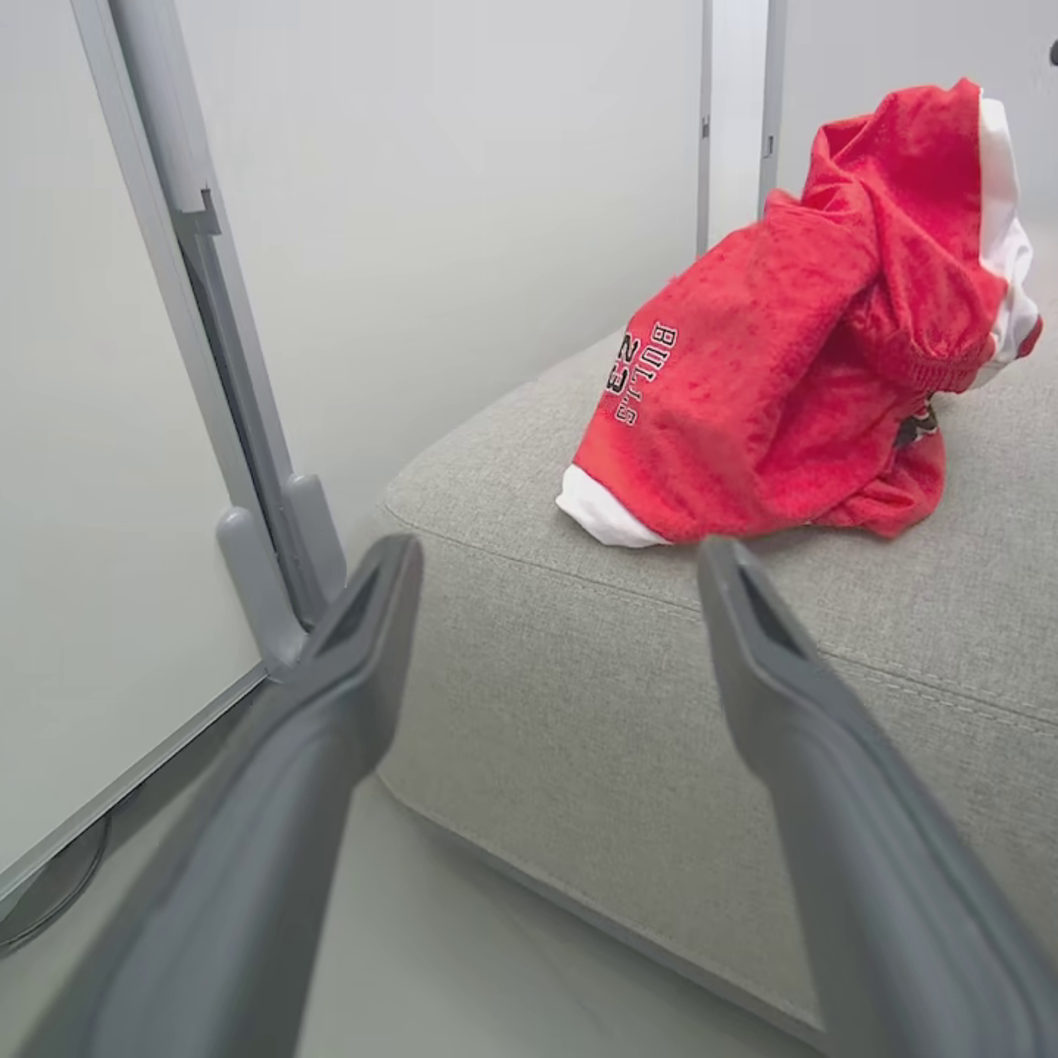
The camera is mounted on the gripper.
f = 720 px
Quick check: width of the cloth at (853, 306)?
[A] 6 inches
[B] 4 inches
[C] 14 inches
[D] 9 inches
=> A
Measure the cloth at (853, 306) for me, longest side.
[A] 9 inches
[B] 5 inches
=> A
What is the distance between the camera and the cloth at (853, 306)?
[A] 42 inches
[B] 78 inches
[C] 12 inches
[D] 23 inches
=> C
